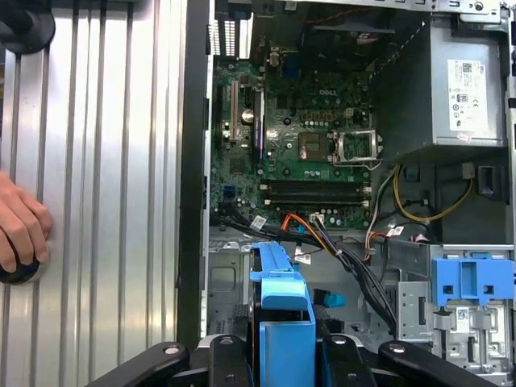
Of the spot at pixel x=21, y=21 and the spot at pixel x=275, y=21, the spot at pixel x=275, y=21 is higher.
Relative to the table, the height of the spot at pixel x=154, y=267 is 0 mm.
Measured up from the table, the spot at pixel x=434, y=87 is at 152 mm.
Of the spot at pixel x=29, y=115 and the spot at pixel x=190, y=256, the spot at pixel x=190, y=256 is higher.
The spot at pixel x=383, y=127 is 38 mm above the table.
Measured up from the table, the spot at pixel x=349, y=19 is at 155 mm.
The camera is 471 mm above the table.
